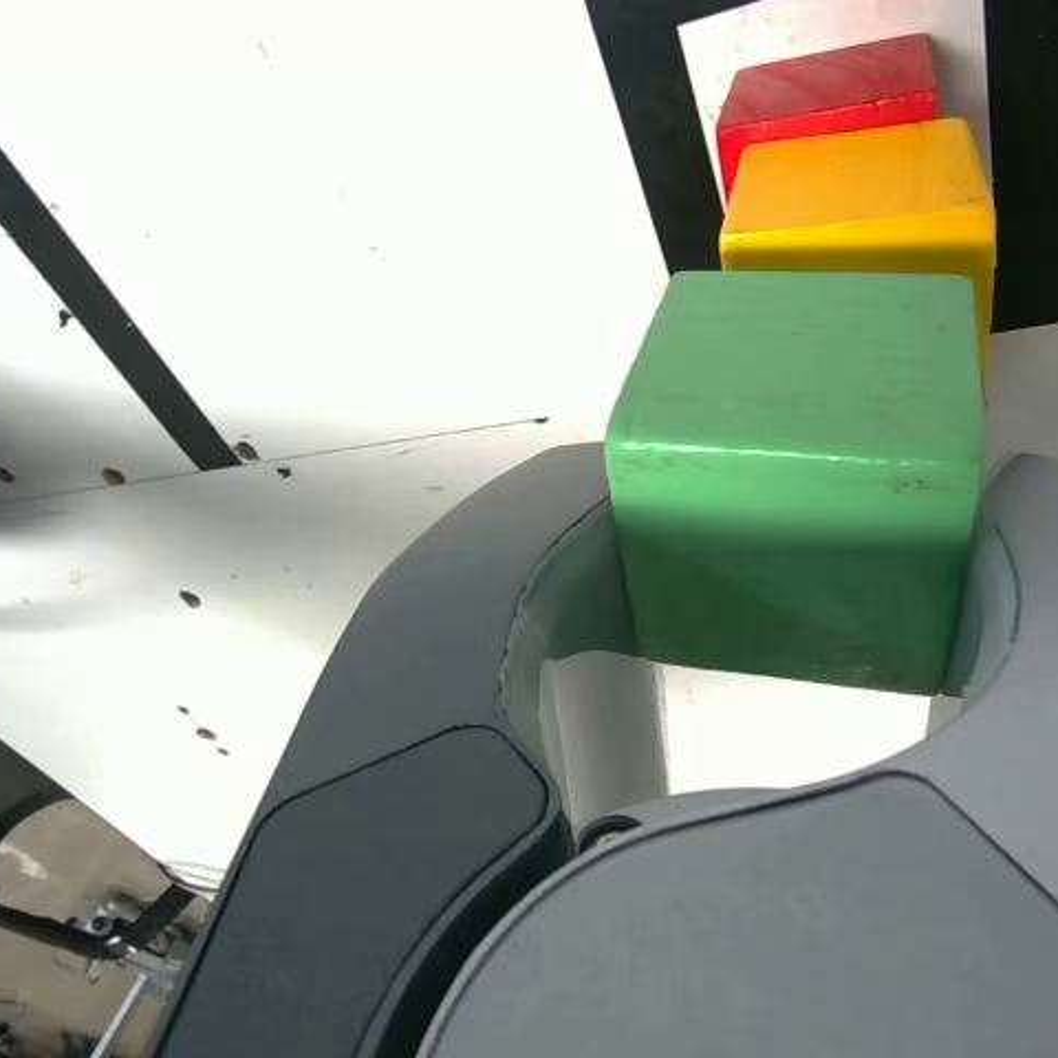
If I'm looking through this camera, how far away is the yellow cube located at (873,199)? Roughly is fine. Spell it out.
one hundred thirty-one millimetres

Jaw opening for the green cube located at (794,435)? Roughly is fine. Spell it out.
forty millimetres

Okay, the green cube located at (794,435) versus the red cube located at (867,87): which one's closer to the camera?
the green cube

